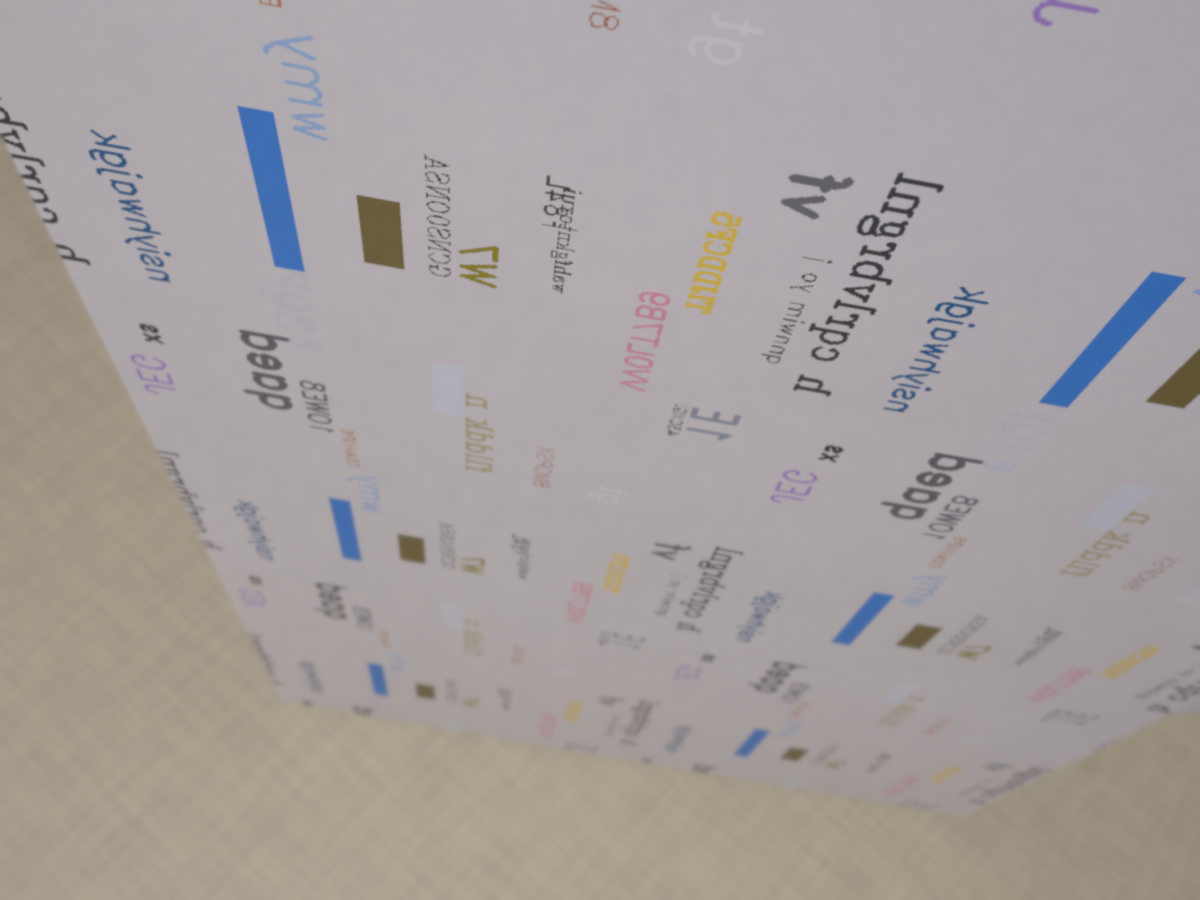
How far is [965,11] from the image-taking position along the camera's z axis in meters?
0.100

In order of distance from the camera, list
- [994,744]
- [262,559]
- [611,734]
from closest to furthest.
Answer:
[262,559], [994,744], [611,734]

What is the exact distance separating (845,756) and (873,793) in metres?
0.036

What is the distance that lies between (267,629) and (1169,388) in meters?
0.204

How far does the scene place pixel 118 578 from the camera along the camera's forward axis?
0.349m

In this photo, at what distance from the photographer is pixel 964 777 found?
1.001 feet

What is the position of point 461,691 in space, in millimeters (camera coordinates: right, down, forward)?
(-34, 60, 302)

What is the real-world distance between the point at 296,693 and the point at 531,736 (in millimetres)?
64

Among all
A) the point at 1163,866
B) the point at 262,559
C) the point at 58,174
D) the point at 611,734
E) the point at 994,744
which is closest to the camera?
the point at 58,174

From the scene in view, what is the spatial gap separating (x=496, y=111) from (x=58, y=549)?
282 mm

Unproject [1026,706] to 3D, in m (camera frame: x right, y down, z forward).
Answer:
(0.088, 0.053, 0.251)

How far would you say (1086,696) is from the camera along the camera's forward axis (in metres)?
0.240

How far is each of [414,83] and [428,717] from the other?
240 millimetres

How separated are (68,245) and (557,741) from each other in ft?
0.713

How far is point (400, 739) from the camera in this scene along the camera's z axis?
0.336 meters

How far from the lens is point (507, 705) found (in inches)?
12.09

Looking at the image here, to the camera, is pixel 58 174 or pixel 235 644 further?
pixel 235 644

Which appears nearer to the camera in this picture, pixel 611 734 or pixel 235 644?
pixel 611 734

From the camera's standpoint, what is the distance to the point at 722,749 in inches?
12.40

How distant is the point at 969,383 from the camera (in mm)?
148

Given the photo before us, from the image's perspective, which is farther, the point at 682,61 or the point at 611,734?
the point at 611,734

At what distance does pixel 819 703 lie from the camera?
0.269m

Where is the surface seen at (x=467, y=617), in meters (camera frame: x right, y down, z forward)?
(-0.027, 0.035, 0.252)
